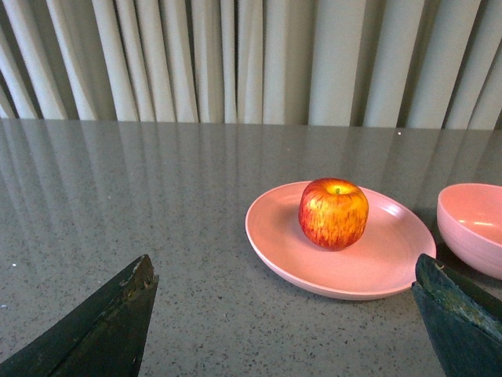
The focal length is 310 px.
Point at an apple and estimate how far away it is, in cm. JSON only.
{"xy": [332, 213], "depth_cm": 30.1}
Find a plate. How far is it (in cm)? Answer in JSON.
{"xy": [369, 270], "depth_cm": 30.9}
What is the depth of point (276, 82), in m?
0.682
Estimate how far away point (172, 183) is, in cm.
47.2
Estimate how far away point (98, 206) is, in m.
0.411
